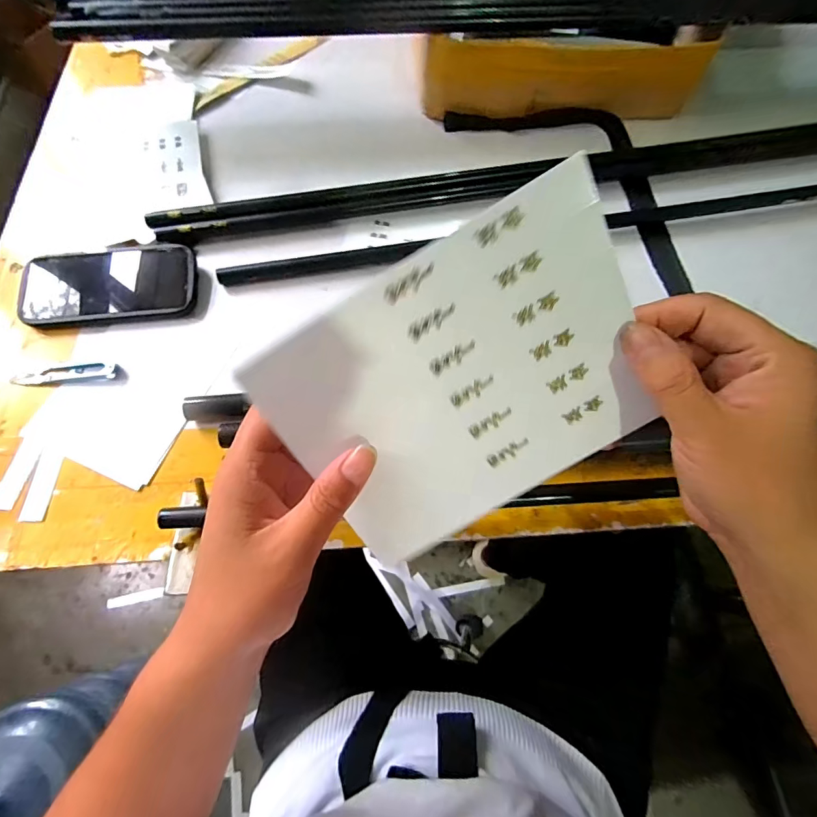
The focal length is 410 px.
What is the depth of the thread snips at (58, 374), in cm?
39.1
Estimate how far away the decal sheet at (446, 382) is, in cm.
19.1
